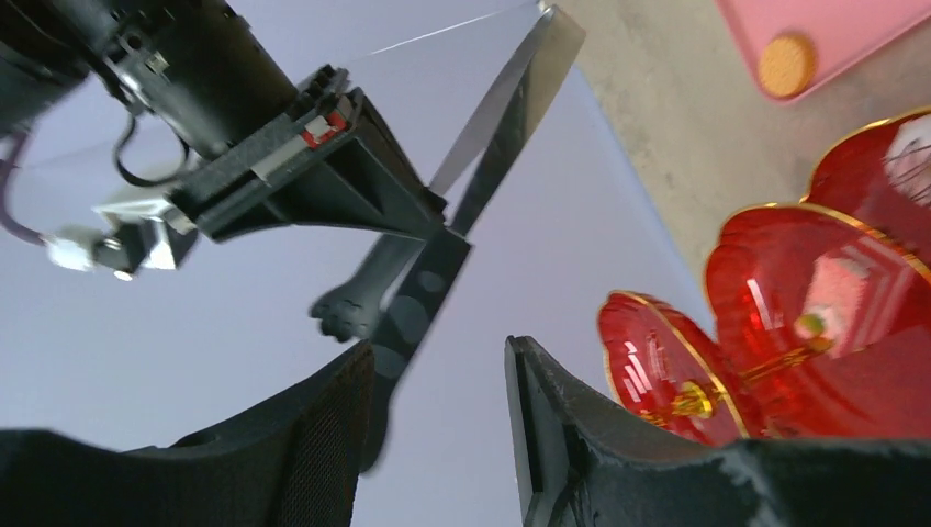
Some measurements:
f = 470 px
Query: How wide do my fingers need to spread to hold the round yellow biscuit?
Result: The real-world width of the round yellow biscuit is close to 4.5 cm.
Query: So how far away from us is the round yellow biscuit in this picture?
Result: The round yellow biscuit sits 38.4 cm from the camera.
